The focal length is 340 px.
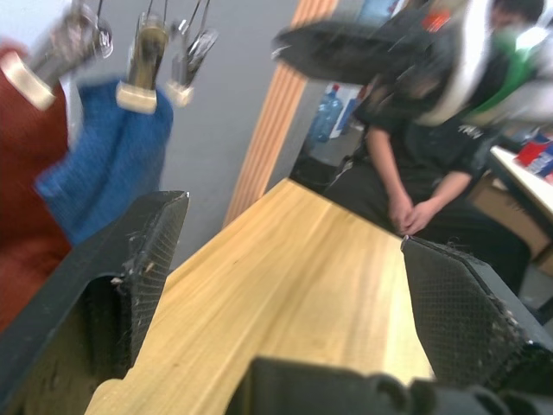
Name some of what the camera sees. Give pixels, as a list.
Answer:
- seated person [416,172]

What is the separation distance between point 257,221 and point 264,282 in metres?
0.12

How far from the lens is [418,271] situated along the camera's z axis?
94 mm

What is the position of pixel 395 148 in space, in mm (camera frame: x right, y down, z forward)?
(356, -182, 1038)

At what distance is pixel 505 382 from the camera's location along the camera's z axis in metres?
0.06

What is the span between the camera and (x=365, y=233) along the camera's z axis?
0.49 m

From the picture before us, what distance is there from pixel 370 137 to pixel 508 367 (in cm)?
103.6

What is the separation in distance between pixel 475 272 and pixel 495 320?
0.037 ft

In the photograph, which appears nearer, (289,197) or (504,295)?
(504,295)

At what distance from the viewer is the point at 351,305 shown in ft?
1.20

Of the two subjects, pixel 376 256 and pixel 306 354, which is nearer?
pixel 306 354

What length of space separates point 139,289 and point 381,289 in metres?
0.37

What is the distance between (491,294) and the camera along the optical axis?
6.7 centimetres

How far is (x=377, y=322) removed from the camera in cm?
34.9

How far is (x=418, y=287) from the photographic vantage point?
9.3 centimetres

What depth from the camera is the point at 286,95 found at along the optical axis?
1.466 feet

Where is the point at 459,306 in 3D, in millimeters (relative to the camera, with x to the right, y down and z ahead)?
(40, 22, 76)

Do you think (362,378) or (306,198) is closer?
(362,378)
